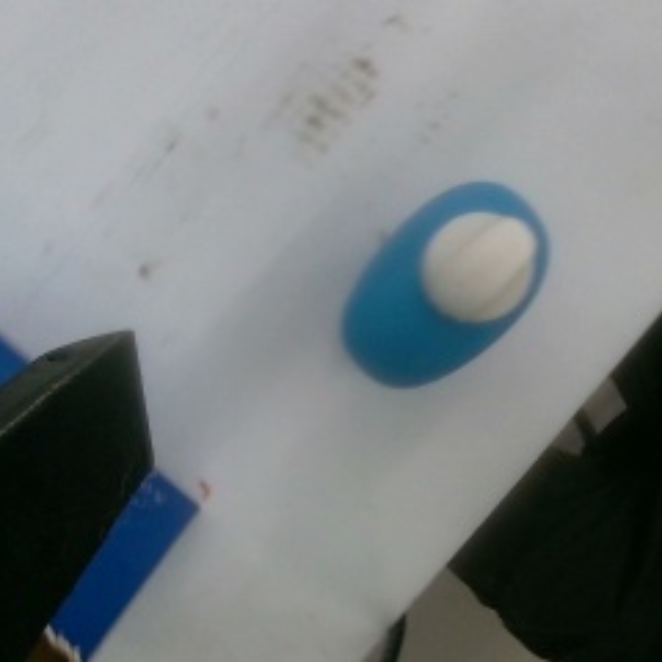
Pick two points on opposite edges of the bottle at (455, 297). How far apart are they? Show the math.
Physical size: about 4.9 cm
Opposite edges: (394, 235), (497, 339)
Apparent size = sqrt((497 - 394)^2 + (339 - 235)^2) = 146 px
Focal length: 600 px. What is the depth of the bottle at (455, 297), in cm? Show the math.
Distance = focal length * physical size / apparent size = 600 * 4.9 / 146 = 20.1 cm
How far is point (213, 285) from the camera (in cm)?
36.0
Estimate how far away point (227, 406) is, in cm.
36.3
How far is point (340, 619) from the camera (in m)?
0.37
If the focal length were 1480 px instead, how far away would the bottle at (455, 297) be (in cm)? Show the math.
Distance = focal length * physical size / apparent size = 1480 * 4.9 / 146 = 49.7 cm
